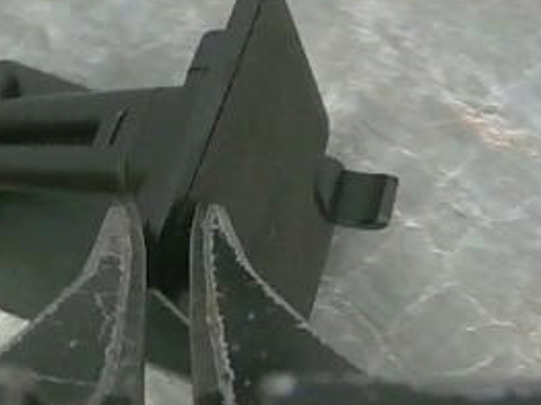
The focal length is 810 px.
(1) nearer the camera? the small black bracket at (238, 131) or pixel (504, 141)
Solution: the small black bracket at (238, 131)
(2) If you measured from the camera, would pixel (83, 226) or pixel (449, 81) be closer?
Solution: pixel (83, 226)
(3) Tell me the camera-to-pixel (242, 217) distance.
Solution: 0.172 m
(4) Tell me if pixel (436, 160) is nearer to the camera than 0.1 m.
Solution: nope
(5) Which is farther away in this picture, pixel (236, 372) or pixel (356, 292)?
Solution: pixel (356, 292)
